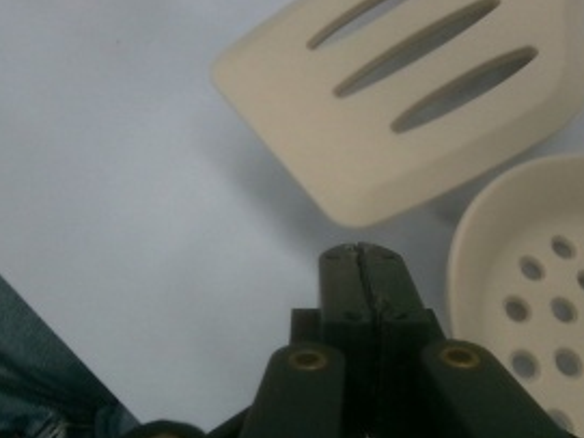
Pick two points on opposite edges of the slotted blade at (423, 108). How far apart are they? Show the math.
Real size ≈ 9.6 cm
Edge pixels: (235, 108), (578, 108)
Apparent size = 578 - 235 = 343 px
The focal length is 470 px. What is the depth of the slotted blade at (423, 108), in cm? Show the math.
Depth = focal length * real size / apparent size = 470 * 9.6 / 343 = 13.2 cm
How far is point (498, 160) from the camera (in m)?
0.125
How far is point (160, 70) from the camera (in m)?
0.182
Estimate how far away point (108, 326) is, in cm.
16.7
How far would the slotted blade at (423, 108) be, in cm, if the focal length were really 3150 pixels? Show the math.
Depth = focal length * real size / apparent size = 3150 * 9.6 / 343 = 88.2 cm
